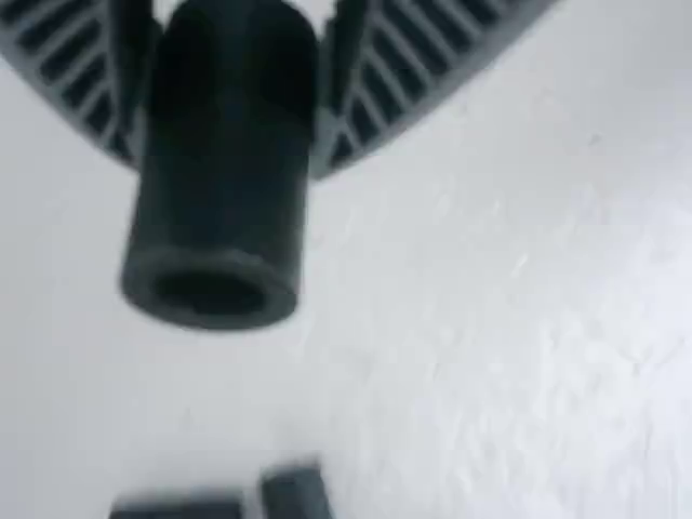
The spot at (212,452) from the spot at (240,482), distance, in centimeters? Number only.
2.5
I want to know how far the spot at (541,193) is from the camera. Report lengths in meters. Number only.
0.295
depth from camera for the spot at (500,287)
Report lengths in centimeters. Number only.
29.6
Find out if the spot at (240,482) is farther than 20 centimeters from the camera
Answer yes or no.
Yes.
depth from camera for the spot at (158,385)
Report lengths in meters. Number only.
0.283
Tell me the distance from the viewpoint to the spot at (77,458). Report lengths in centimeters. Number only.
28.2
